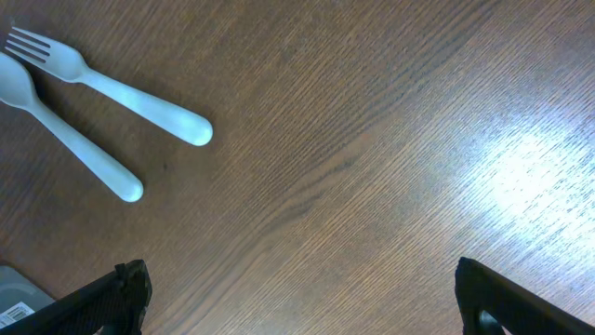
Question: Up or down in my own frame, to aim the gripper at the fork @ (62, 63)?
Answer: up

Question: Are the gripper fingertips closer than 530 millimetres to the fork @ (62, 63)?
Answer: yep

